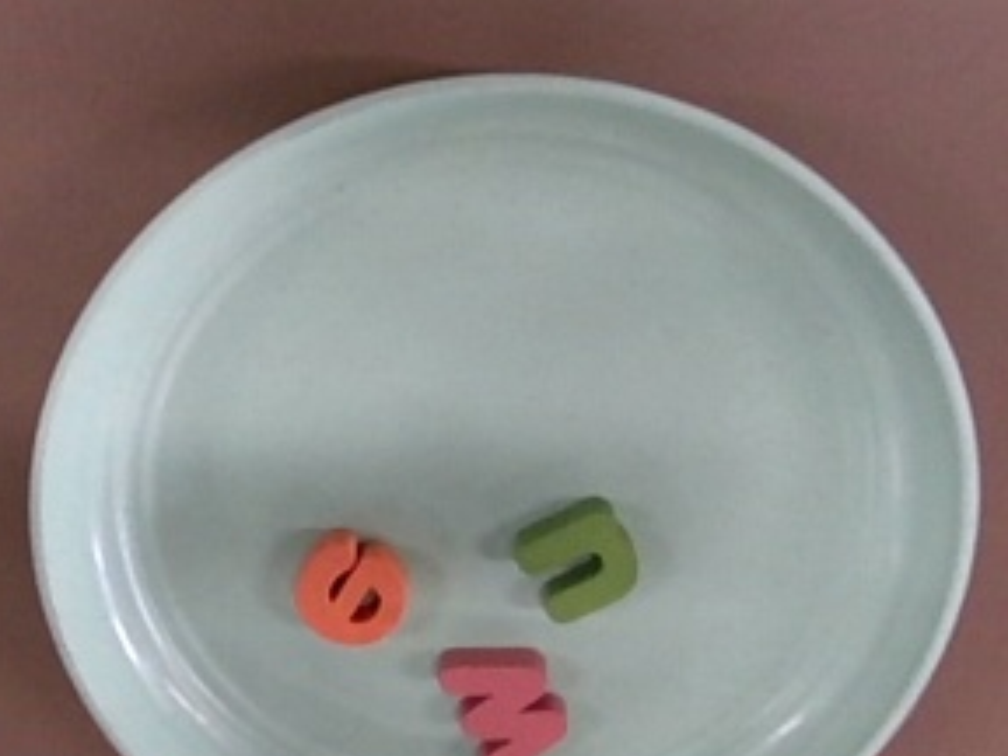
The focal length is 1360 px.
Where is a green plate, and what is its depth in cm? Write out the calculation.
Pixel: (750, 334)
Edge pixels: (33, 498), (978, 498)
Apparent span = 978 - 33 = 945 px
Actual span ≈ 19.5 cm
Distance from the camera = focal length × actual span / apparent span = 1360 × 19.5 / 945 = 28.1 cm
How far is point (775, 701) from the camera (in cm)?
31.5
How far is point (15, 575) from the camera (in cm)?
32.2
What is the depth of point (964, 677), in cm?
32.6
